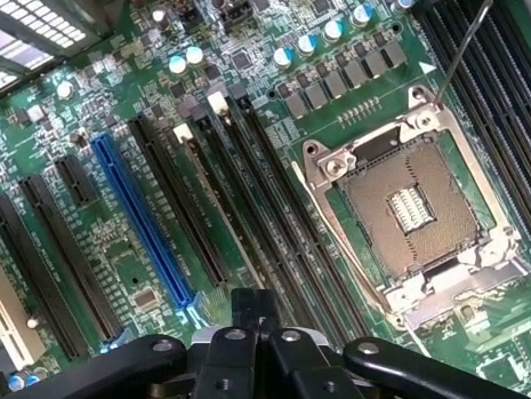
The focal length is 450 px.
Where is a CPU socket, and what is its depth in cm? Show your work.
Pixel: (408, 205)
Endpoints: (369, 133), (456, 295)
Apparent span = sqrt((456 - 369)**2 + (295 - 133)**2) = 184 px
Physical span ~ 8.4 cm
Depth = focal length * physical span / apparent span = 450 * 8.4 / 184 = 20.5 cm
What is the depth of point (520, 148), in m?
0.206
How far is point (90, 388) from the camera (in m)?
0.087
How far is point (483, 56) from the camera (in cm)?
21.0
